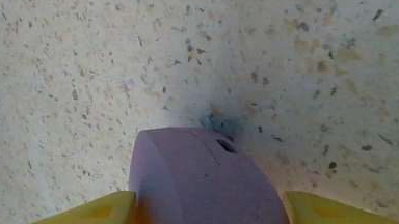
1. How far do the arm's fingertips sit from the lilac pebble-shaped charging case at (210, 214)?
0.7 inches away.
